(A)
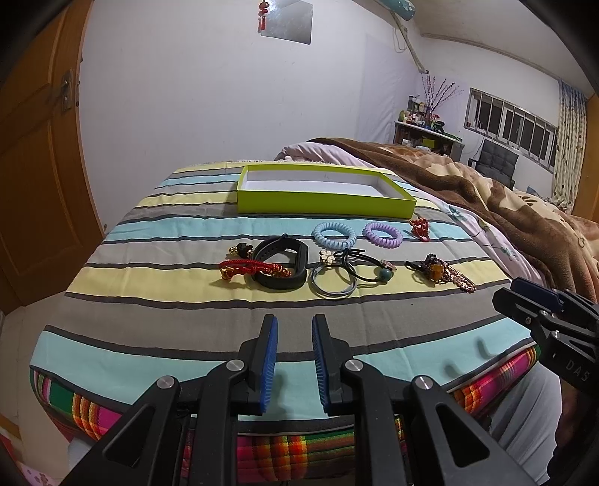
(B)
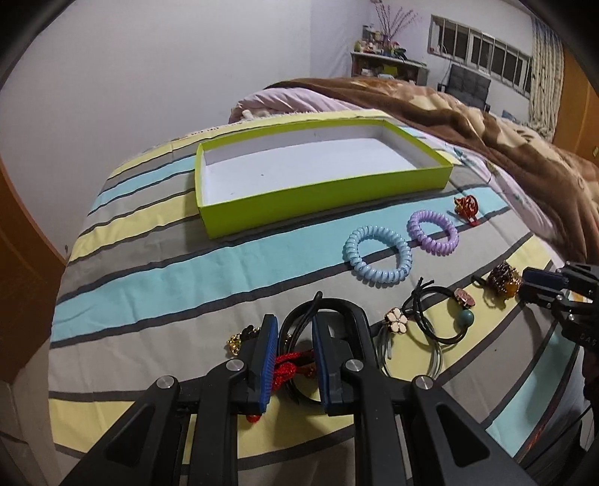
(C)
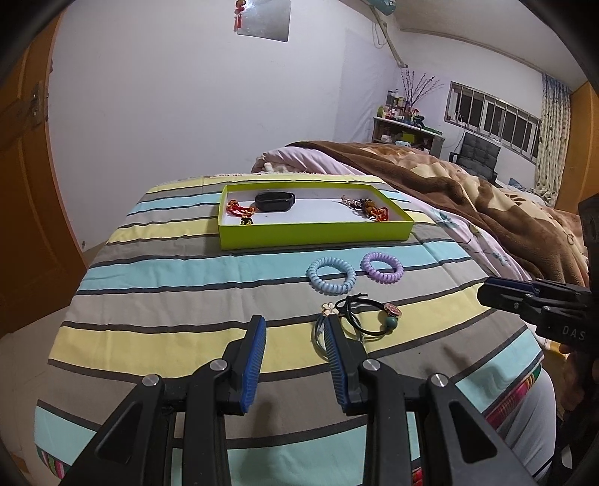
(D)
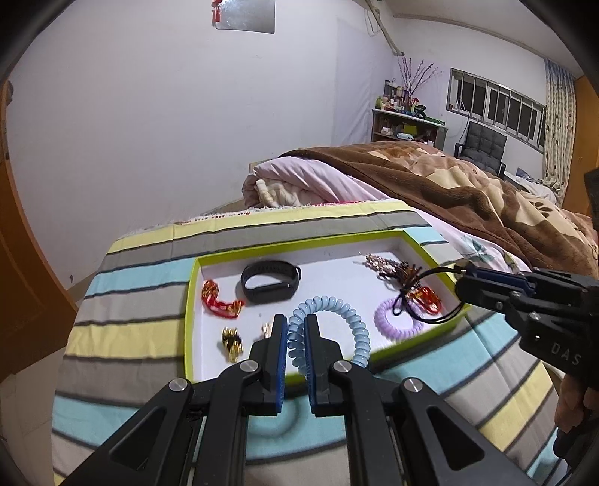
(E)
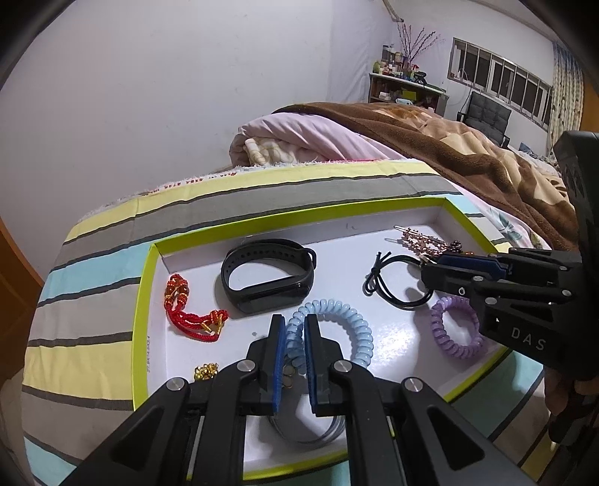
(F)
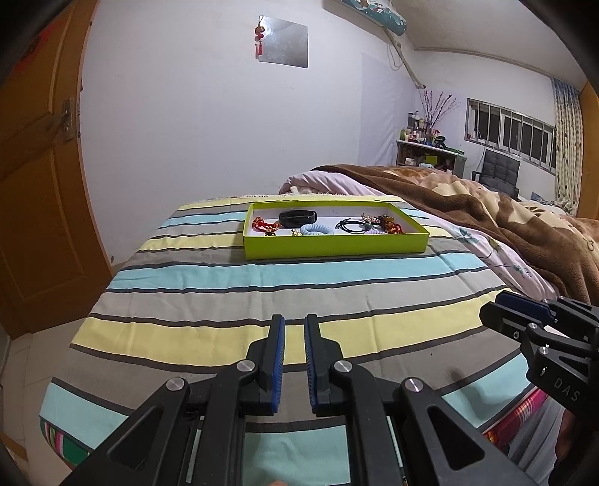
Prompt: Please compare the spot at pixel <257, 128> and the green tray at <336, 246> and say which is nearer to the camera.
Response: the green tray at <336, 246>

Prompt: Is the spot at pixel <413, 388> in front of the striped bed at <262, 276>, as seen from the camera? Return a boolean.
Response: true

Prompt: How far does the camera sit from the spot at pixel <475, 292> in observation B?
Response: 0.149 meters

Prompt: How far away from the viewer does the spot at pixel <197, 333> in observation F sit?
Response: 0.195 meters

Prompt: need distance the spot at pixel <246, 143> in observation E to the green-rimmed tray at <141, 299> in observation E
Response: 0.515 meters

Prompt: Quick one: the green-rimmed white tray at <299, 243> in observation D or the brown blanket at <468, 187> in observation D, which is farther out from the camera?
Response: the brown blanket

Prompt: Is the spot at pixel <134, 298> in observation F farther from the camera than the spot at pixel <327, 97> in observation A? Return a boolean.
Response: false

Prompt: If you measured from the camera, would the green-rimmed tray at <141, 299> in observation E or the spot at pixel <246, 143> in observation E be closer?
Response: the green-rimmed tray at <141, 299> in observation E

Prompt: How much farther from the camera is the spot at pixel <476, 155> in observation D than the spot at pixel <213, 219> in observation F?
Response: 1.123 meters

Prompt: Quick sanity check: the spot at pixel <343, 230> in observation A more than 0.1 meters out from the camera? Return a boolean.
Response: true

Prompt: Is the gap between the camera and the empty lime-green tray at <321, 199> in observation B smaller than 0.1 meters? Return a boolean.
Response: false

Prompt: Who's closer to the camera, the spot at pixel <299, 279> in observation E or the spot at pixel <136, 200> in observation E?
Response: the spot at pixel <299, 279> in observation E

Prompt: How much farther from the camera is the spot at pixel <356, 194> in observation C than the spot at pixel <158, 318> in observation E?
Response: 0.302 meters

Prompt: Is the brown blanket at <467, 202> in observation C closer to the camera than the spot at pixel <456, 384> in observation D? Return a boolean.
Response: false

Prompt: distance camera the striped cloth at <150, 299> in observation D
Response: 0.236 meters

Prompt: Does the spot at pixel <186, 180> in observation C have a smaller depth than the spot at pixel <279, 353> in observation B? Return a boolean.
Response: false

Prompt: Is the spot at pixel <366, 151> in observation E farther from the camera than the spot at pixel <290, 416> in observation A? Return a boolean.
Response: true

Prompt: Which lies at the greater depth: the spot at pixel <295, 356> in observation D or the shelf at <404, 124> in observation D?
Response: the shelf at <404, 124> in observation D

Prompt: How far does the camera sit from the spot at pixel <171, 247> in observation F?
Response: 0.329 meters

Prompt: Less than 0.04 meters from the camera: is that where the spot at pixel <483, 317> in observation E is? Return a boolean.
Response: false

